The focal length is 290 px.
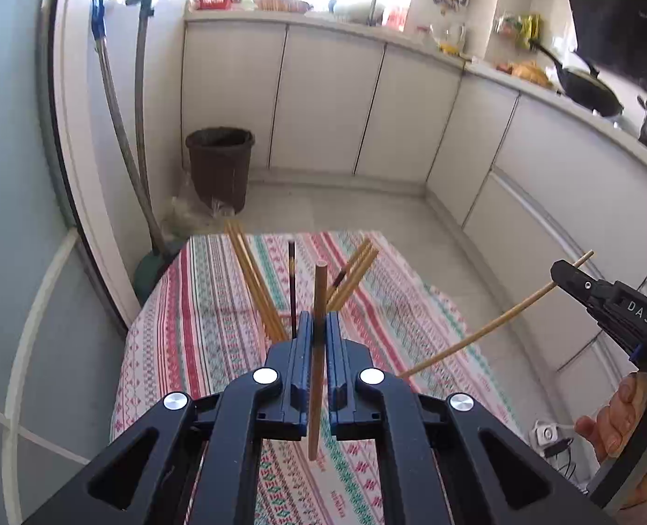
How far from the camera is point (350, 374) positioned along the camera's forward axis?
0.083 metres

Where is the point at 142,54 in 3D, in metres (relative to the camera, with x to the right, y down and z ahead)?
(-0.346, -0.393, 0.357)

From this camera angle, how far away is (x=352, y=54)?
91.2 centimetres

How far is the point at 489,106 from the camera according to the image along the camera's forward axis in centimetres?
88.6

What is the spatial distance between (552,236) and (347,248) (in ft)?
2.187

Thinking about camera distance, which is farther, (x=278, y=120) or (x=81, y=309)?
(x=278, y=120)

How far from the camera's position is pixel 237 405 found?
66mm

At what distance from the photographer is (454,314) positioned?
21.27 inches

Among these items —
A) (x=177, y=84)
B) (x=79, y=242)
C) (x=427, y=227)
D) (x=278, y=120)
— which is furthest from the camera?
(x=427, y=227)

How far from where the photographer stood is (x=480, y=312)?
3.026ft

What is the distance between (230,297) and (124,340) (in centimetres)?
22.9

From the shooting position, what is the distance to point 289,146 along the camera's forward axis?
1168 mm

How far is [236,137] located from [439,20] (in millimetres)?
1434

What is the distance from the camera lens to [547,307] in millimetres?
701

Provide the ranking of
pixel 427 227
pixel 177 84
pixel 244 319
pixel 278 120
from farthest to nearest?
pixel 427 227
pixel 278 120
pixel 177 84
pixel 244 319

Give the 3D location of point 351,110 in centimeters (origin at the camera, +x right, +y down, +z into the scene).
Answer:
(12.2, -64.0, 109.0)

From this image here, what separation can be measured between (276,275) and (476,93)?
1.129m

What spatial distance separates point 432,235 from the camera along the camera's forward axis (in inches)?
48.43

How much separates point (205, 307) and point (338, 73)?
3.307ft

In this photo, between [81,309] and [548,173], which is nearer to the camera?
[81,309]

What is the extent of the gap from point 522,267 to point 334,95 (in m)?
0.973

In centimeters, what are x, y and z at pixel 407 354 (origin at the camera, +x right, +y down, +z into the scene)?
(14.2, 15.7, 45.4)

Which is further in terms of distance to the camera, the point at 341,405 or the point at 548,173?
the point at 548,173
